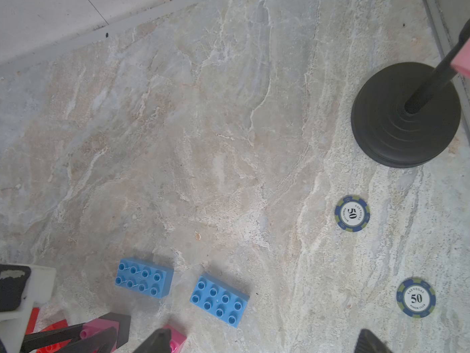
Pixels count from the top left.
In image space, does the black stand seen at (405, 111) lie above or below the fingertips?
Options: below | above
above
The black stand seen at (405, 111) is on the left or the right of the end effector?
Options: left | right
right
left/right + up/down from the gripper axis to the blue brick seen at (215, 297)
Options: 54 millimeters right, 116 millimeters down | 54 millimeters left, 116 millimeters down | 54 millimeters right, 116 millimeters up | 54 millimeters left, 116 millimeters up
54 millimeters left, 116 millimeters down
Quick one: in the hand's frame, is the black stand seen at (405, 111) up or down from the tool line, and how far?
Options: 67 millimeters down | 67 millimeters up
67 millimeters up
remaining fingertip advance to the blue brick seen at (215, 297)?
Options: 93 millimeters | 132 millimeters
132 millimeters
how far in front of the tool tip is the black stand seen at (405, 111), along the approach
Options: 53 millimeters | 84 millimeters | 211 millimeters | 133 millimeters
211 millimeters
